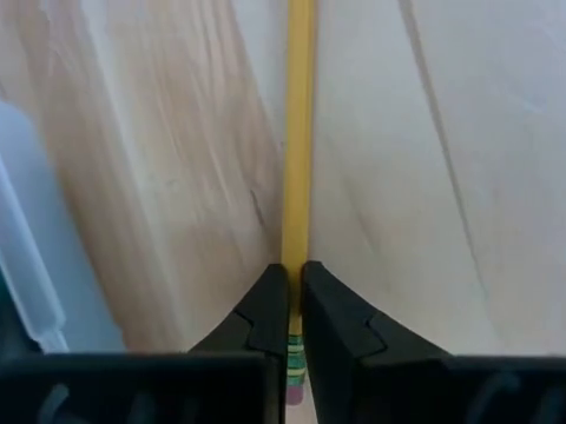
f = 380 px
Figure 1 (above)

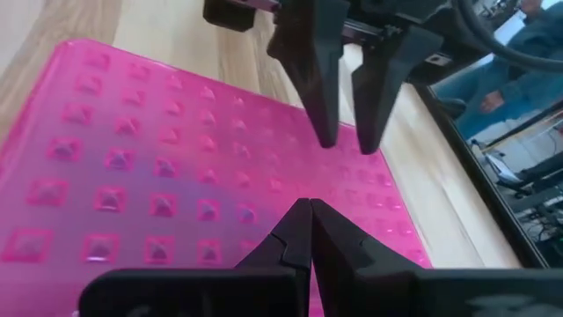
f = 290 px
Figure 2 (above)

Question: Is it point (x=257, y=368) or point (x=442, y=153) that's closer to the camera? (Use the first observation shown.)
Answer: point (x=257, y=368)

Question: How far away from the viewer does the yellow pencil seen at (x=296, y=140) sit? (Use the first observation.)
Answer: 10.4 cm

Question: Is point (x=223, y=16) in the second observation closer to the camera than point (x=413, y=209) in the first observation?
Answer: no

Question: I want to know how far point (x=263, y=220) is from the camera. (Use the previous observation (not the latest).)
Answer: 10.7 cm

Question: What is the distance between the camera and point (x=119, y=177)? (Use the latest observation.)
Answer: 9.8 cm

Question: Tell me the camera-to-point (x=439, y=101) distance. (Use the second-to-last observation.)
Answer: 10.2 cm

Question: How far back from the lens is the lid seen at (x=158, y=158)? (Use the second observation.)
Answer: 10.9 cm

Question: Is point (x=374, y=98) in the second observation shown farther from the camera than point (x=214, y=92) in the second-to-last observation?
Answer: yes

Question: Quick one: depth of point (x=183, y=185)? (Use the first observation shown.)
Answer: 10.8 cm

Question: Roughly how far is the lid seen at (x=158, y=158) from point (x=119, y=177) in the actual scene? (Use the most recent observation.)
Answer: 1.5 cm

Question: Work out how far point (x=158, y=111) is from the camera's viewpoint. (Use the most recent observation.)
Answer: 12.0 cm

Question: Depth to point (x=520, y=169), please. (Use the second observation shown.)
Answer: 287.2 cm

